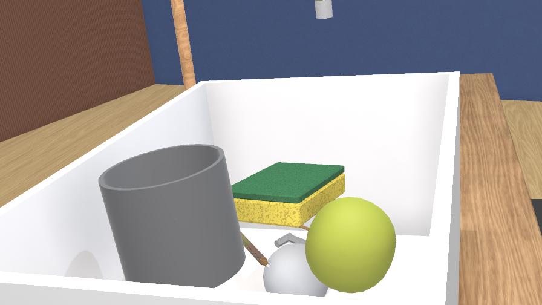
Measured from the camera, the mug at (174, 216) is 14.6 in away.
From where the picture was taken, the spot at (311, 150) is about 24.3 in away.
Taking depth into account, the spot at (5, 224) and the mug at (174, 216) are 3.9 in apart.
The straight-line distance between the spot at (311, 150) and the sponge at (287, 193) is 6.5 in.
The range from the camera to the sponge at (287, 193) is 18.0 in.
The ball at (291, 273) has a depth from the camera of 19.2 in.
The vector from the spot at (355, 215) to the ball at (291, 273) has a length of 3.1 in.
